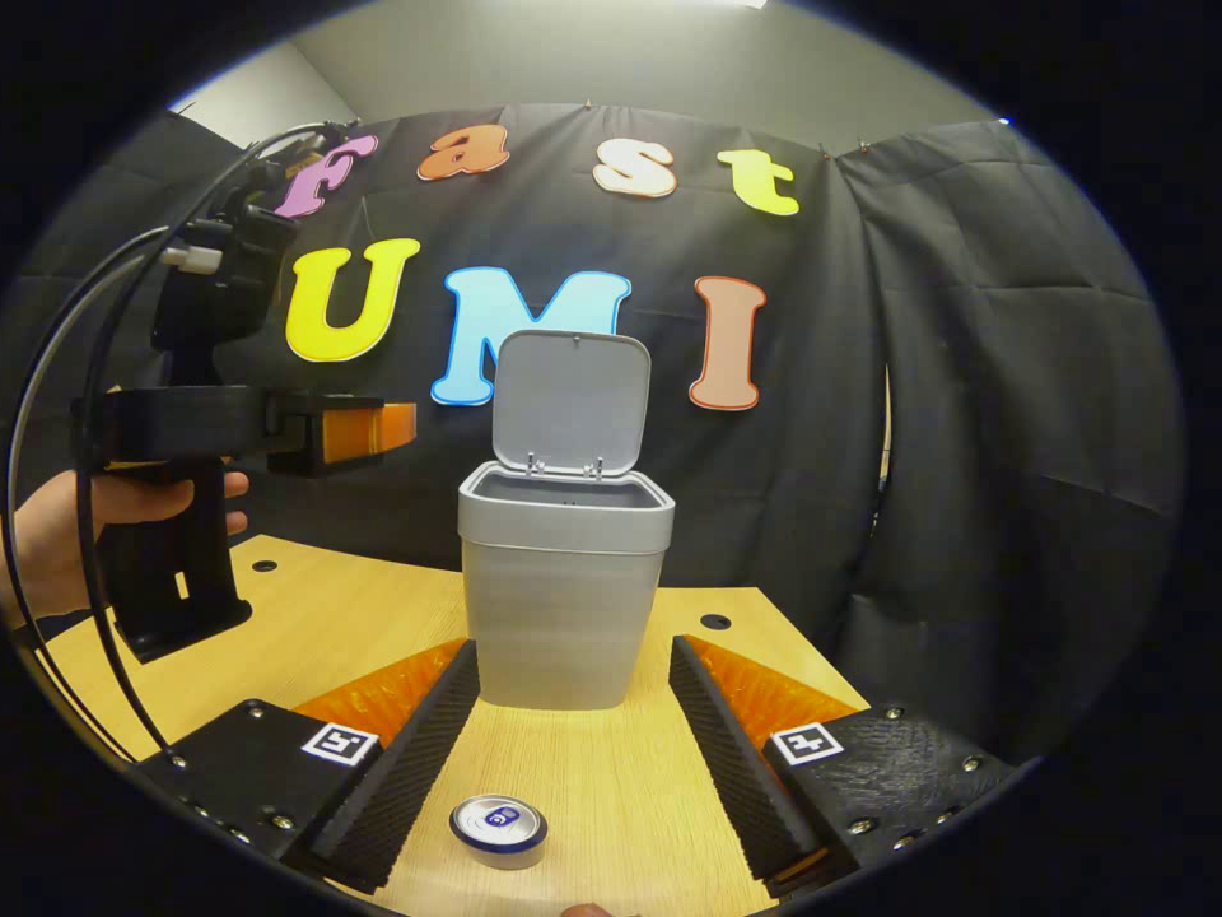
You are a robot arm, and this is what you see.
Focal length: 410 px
the on-screen vertical direction for getting the lid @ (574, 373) to the open-lidded bin @ (563, 513) is down
Judged by distance to the camera, the lid versus the open-lidded bin @ (563, 513) is farther.
